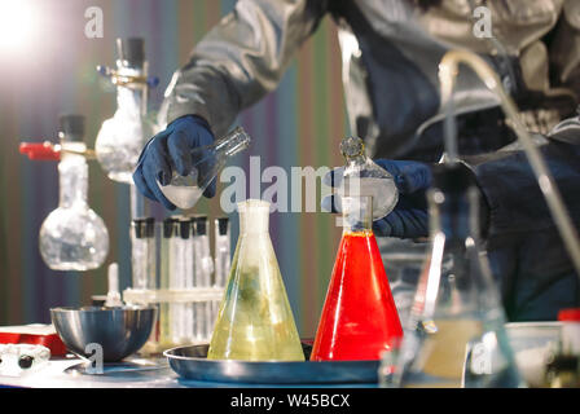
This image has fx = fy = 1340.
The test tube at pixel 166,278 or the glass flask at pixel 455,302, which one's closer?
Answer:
the glass flask
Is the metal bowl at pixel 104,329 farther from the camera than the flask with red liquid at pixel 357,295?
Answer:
yes
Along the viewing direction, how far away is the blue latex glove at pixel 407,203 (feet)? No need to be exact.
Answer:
5 feet
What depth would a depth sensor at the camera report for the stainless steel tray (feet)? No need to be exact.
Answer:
4 feet
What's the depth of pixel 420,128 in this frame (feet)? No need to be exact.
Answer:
8 feet
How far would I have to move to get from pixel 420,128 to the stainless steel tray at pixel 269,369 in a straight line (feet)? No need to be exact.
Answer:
4 feet
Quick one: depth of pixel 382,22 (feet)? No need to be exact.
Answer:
8 feet
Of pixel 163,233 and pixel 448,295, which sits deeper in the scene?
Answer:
pixel 163,233
